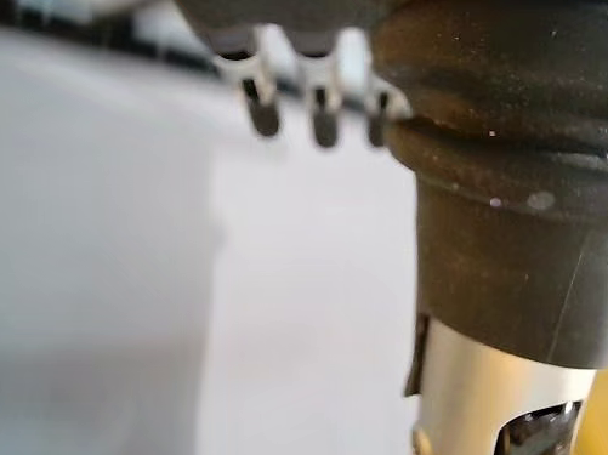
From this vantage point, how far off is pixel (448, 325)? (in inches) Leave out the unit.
3.0

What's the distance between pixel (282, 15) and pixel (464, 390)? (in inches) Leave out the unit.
4.3

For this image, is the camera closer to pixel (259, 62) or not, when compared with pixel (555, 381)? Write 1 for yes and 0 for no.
0

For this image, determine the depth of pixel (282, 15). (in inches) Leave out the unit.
4.2

